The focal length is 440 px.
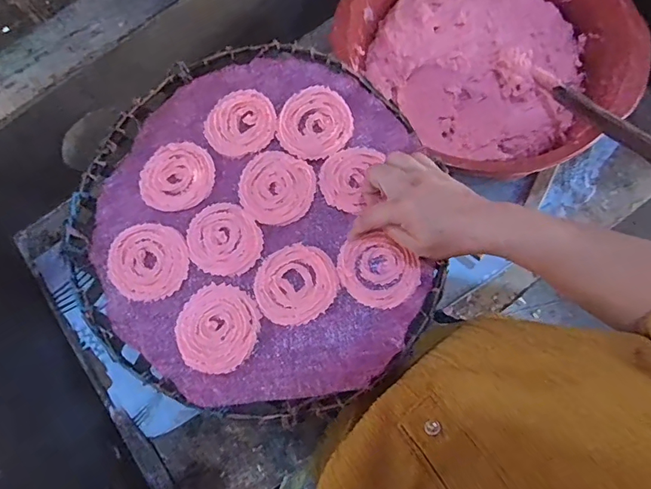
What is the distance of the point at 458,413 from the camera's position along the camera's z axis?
0.31 meters

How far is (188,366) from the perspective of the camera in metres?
0.43

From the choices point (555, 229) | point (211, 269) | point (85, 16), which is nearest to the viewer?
point (555, 229)

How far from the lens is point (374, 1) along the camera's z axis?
2.055ft

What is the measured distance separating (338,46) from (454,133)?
0.19 meters

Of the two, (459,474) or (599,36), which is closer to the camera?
(459,474)

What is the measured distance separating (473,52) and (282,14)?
0.960 feet

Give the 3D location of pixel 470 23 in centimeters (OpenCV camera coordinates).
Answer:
(20.1, -30.7, 61.5)

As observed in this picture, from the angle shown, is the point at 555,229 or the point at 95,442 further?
the point at 95,442

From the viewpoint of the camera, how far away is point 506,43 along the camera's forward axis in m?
0.60

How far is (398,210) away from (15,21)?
67.1 cm

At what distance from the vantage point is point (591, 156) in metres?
0.64

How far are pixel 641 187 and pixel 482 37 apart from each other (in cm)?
30.5

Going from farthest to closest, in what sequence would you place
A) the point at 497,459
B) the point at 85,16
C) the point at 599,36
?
the point at 85,16
the point at 599,36
the point at 497,459

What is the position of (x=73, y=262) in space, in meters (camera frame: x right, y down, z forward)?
(-0.260, 0.018, 0.458)

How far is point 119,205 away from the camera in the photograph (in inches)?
18.74

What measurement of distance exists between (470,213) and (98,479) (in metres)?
0.54

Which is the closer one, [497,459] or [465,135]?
[497,459]

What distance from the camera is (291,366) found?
1.383 ft

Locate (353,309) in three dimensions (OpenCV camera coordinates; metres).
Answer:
(0.027, 0.063, 0.425)

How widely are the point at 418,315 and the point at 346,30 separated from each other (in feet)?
1.31

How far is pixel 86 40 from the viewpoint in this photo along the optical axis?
66.9cm

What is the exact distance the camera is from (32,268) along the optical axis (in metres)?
0.69
